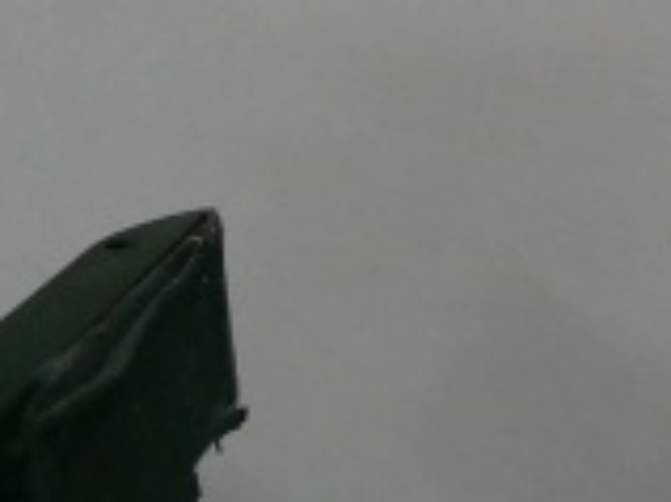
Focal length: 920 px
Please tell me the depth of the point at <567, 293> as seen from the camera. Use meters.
0.146 m.
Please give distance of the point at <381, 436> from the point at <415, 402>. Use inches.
Straight line: 0.3 in.
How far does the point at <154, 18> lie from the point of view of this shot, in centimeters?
I'd estimate 18.7 cm.
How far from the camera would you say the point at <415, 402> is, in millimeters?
About 142 mm from the camera.
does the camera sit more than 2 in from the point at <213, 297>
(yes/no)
yes
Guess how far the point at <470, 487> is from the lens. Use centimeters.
Estimated at 13.4 cm.
